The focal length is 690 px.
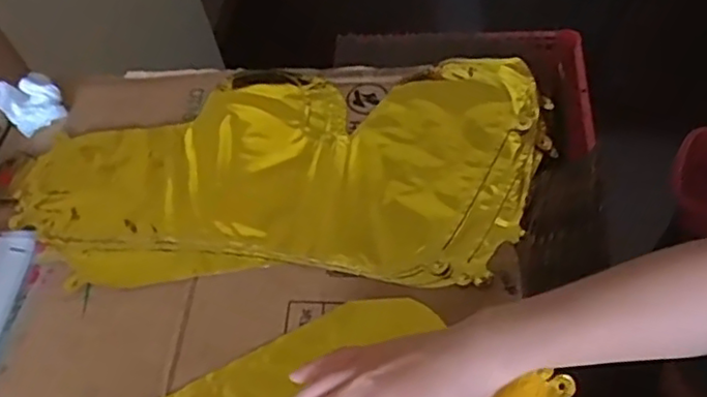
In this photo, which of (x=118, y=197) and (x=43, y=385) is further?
(x=118, y=197)

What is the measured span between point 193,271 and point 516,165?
0.275 m

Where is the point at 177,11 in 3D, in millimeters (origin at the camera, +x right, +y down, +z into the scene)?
(-372, -395, 1485)

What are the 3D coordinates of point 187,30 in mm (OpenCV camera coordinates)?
(-358, -364, 1517)

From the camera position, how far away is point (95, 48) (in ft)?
4.856

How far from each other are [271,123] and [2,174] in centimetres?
24.3

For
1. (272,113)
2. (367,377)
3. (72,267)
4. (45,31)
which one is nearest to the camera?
(367,377)

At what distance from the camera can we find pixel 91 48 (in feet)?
4.847

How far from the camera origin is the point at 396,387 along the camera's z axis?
38.7 centimetres

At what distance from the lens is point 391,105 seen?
617 millimetres

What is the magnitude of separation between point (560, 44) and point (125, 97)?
0.684m

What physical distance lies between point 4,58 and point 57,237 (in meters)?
0.198

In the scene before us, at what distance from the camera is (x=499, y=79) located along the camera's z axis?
2.055 ft

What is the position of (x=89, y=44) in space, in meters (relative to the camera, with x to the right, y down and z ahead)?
(-0.552, -0.321, 1.475)

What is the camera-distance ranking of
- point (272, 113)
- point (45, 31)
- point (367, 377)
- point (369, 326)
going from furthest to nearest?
point (45, 31) > point (272, 113) > point (369, 326) > point (367, 377)

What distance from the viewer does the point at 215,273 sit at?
1.723 ft

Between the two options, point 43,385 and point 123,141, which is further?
point 123,141

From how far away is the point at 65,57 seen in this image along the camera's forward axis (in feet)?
4.838

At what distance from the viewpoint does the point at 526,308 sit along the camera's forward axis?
415 millimetres

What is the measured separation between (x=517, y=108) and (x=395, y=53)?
0.478 metres

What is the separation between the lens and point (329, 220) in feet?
1.801

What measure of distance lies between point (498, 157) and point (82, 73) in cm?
114.7
